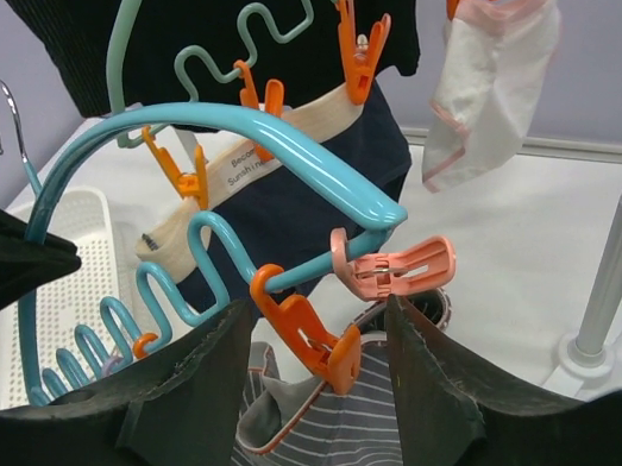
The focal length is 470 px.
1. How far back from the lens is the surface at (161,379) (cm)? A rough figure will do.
About 8 centimeters.
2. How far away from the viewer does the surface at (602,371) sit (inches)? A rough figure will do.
About 18 inches.
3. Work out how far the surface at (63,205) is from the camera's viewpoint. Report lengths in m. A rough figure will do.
About 0.75 meters.
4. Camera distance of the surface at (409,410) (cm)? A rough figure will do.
About 10 centimeters.
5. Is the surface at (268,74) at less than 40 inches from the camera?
Yep.
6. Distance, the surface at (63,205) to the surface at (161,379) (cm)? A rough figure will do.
About 76 centimeters.
